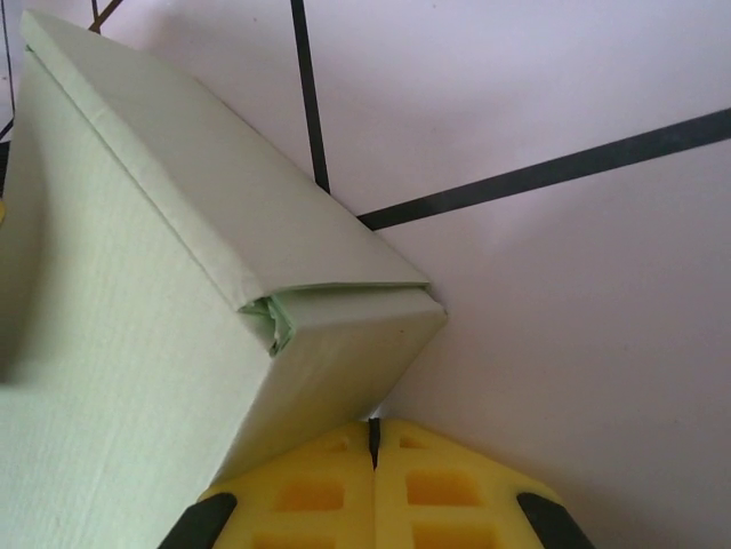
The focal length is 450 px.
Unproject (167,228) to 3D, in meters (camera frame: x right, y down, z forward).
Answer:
(-0.030, -0.008, 0.068)

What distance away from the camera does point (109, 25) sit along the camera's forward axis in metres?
0.161

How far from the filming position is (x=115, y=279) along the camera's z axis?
79mm

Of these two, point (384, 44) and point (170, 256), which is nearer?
point (170, 256)

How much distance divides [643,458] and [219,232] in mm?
70

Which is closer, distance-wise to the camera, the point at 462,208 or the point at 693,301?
the point at 693,301

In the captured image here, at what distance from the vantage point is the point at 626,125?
2.57 inches

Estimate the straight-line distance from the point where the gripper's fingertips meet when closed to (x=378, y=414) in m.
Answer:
0.006

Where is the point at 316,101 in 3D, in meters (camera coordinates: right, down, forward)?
(-0.011, -0.040, 0.102)

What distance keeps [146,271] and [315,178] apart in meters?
0.045

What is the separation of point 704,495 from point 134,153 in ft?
0.329

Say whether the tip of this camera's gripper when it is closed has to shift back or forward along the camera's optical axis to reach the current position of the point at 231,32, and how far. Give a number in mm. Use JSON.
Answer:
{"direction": "forward", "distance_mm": 26}

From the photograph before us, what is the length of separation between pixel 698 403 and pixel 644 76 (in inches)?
1.83

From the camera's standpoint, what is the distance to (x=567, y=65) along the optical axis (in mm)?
70

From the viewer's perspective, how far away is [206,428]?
66 millimetres

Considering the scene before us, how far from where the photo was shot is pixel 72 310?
91 millimetres

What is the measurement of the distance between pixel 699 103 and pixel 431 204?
1.67 inches

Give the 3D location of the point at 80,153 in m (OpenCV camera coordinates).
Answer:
(-0.054, -0.024, 0.085)

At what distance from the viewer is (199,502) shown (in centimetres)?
6.1

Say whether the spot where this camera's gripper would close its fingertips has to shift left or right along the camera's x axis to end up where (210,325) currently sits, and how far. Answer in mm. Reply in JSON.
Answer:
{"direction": "left", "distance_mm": 24}

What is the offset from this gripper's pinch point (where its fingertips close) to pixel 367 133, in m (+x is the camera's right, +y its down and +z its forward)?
(-0.002, -0.065, 0.001)

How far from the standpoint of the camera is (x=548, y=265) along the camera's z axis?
0.073m

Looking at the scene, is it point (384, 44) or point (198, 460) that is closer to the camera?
point (198, 460)

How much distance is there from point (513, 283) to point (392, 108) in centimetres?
4.2

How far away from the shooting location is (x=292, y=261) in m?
0.066
